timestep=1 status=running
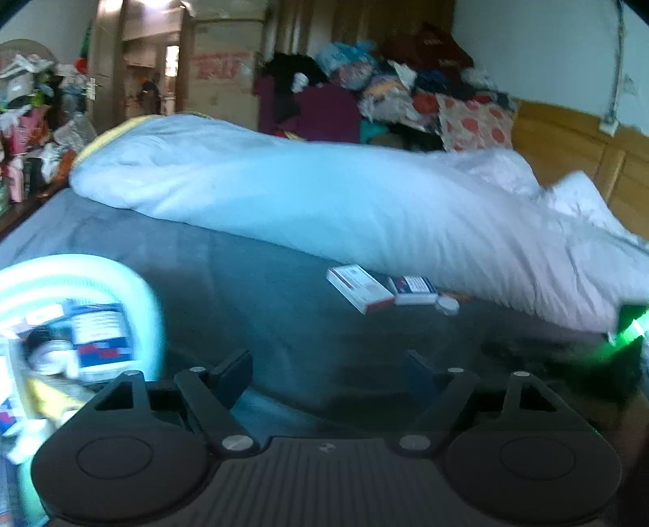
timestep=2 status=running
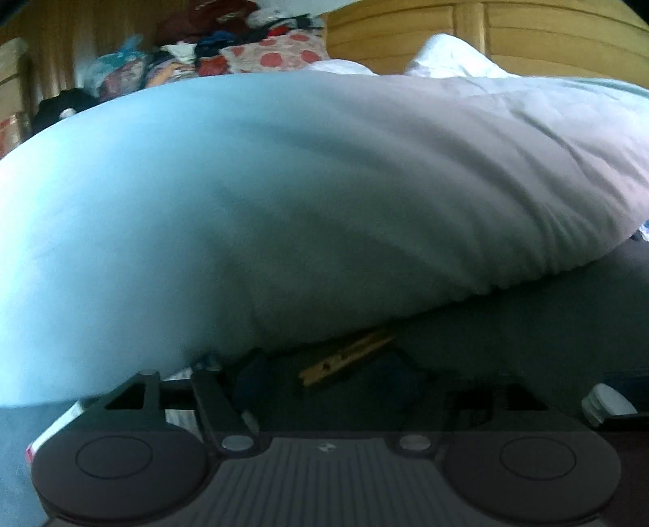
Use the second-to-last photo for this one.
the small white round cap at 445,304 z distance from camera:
46 cm
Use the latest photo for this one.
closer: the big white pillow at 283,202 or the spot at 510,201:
The big white pillow at 283,202
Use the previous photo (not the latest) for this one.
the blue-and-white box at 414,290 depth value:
47 cm
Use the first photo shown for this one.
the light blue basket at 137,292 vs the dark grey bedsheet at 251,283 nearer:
The light blue basket
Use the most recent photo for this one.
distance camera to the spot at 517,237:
19 cm
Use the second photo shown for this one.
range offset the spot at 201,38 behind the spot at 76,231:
87 cm
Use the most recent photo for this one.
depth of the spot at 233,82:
18 cm
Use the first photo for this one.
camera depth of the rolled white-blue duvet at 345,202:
52 cm
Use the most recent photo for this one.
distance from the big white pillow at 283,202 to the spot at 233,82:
11 cm
